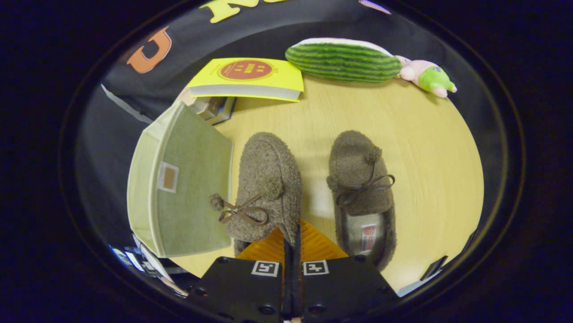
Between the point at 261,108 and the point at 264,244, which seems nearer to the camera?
the point at 264,244

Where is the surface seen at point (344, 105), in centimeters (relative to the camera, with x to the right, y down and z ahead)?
(11.8, -15.6, 28.3)

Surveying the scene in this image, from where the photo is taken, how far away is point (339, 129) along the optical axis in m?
0.263

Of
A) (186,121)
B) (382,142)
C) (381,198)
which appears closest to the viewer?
(381,198)

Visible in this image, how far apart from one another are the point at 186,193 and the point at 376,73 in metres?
0.447

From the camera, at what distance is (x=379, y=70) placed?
20.9cm

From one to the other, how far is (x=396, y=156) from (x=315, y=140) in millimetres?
158

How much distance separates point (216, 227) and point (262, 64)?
0.446 m

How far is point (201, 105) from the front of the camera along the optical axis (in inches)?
10.79

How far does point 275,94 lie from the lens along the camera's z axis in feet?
0.943

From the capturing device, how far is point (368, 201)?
0.142 meters

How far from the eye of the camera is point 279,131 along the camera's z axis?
0.973 ft

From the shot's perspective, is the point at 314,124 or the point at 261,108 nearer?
the point at 314,124

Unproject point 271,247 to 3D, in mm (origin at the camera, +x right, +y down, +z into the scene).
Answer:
(-14, 68, 94)

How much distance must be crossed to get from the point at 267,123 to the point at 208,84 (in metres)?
0.176

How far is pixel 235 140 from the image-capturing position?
12.58 inches

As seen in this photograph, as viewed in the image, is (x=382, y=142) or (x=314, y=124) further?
(x=314, y=124)

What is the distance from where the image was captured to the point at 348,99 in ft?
0.942

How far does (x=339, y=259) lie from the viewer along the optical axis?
6.6 centimetres

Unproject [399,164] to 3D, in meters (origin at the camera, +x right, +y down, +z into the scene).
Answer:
(0.193, -0.006, 0.209)

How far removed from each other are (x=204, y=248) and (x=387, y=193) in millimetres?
272

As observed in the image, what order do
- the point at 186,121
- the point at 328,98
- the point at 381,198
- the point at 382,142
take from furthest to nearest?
the point at 328,98
the point at 382,142
the point at 186,121
the point at 381,198

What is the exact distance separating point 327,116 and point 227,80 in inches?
9.27
